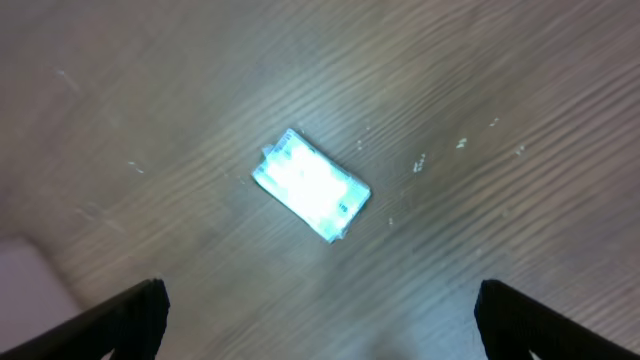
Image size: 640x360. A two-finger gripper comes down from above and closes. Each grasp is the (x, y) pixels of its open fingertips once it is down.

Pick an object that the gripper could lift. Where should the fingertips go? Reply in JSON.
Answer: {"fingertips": [[289, 215], [339, 151]]}

